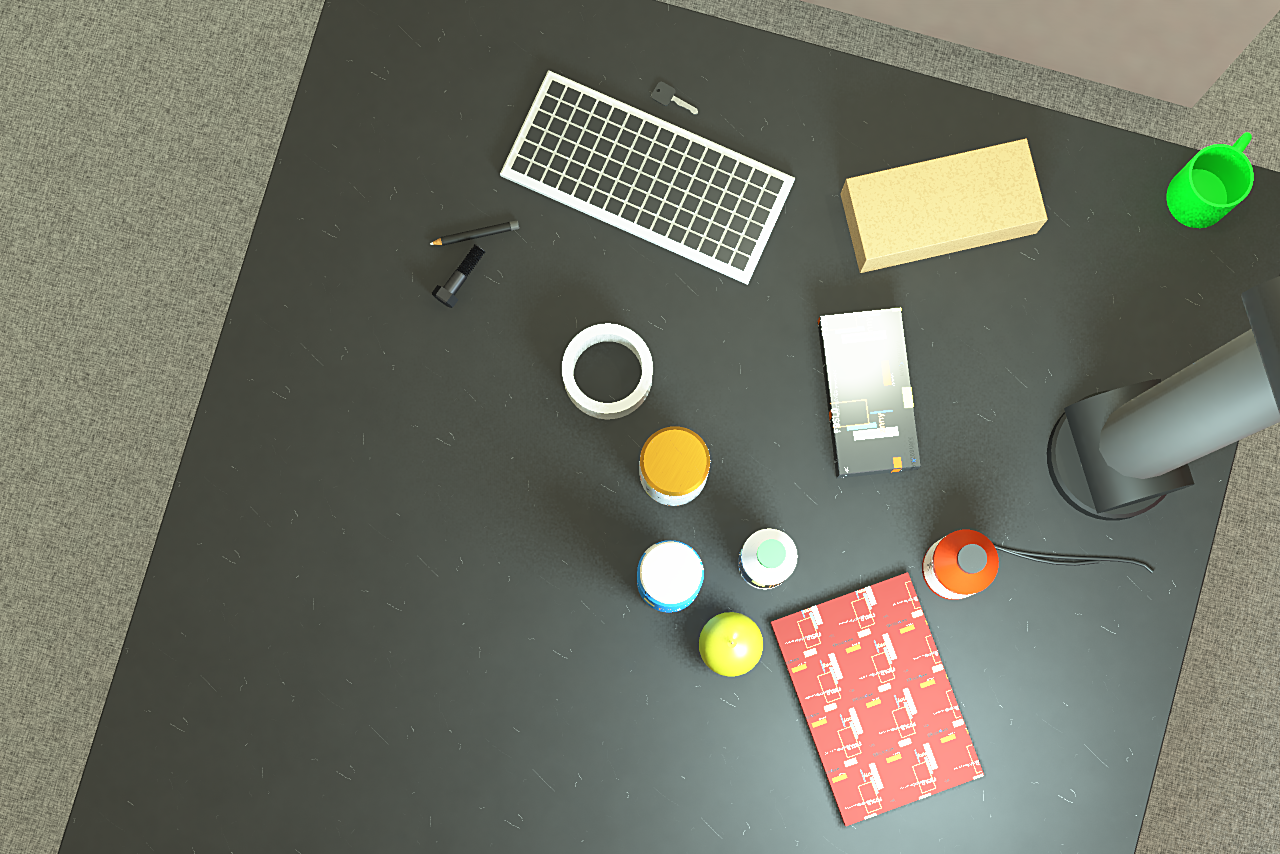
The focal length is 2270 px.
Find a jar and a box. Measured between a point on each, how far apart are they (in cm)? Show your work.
Jar: at (669, 576), depth: about 233.7 cm
Box: at (943, 205), depth: about 245.9 cm
Difference across the image: about 49.3 cm
Depth difference = 245.9 - 233.7 = 12.2 cm
Total distance = sqrt(difference across the image^2 + depth difference^2) = sqrt(49.3^2 + 12.2^2) = 50.8 cm
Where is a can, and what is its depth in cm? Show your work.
Location: (674, 465)
Opposite edges: (672, 505), (676, 427)
Size in pixels = sqrt((676 - 672)^2 + (505 - 427)^2) = 78 px
Actual size: about 8.3 cm
Distance = focal length * actual size / size in pixels = 2270 * 8.3 / 78 = 241.6 cm
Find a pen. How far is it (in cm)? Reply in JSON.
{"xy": [477, 233], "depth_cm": 251.7}
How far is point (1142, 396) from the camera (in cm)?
223.2
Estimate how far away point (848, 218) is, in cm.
251.4
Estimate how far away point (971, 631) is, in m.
2.470
